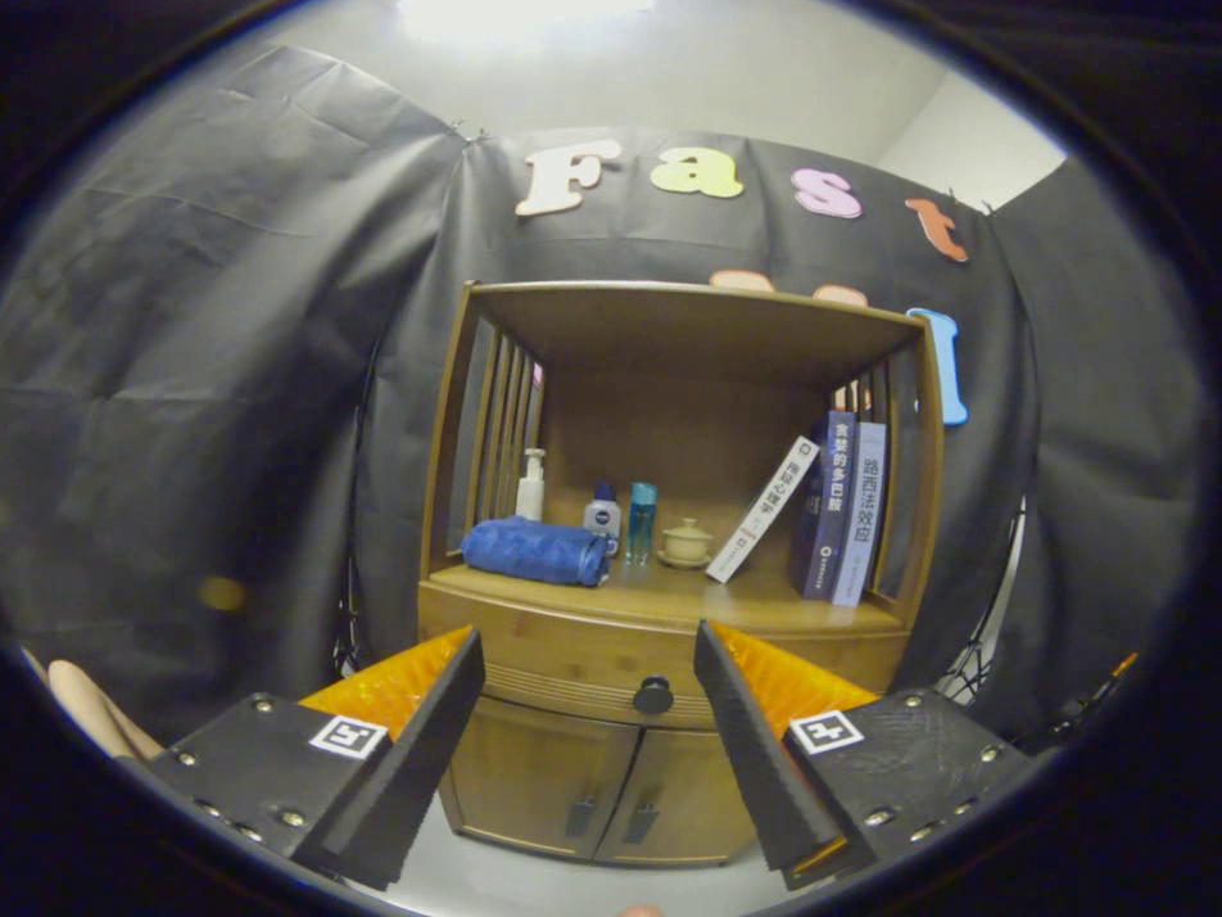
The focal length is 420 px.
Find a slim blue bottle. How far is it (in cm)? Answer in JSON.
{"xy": [639, 536], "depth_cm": 68.0}
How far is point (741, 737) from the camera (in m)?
0.082
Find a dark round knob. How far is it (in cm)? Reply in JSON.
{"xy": [651, 700], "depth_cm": 33.3}
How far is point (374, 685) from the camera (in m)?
0.090
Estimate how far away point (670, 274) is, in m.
0.808
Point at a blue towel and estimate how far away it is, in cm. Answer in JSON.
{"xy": [514, 546], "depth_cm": 48.7}
